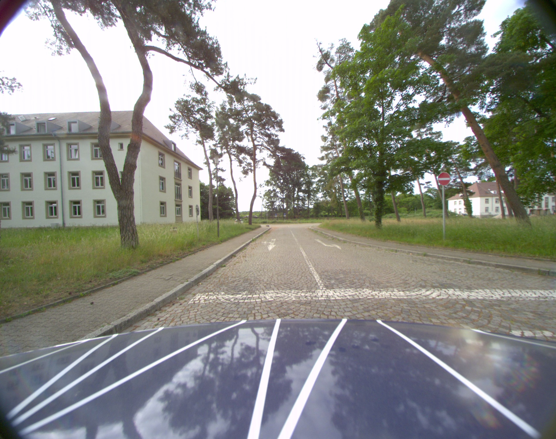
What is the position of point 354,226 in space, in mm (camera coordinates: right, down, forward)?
(6553, 420, 17077)

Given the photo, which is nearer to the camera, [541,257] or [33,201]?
[541,257]

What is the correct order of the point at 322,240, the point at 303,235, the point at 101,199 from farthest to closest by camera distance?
the point at 101,199 > the point at 303,235 > the point at 322,240

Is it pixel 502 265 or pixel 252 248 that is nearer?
pixel 502 265

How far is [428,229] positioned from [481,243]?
2.48 metres

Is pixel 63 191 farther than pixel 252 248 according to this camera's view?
Yes

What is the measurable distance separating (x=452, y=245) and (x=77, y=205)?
35920mm

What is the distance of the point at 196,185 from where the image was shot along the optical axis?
1508 inches

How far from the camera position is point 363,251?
9411mm

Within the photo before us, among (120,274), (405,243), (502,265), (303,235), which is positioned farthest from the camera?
(303,235)

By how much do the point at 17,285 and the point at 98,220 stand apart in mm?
25719

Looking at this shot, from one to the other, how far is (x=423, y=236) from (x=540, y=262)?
12.3 ft

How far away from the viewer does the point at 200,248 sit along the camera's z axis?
9440mm

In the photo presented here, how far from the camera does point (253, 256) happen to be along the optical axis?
8642 millimetres

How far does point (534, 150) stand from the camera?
14396 mm

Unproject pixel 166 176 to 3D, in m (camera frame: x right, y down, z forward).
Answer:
(-16.48, -6.57, 28.64)

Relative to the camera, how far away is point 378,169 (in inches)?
500

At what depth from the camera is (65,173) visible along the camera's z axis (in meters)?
23.8

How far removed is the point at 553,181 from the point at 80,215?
149 ft

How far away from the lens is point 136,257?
6.38 meters

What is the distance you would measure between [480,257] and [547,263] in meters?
1.43

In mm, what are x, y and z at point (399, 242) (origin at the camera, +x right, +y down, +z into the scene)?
(6371, 1117, 10298)

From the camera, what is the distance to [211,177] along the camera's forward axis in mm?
19921
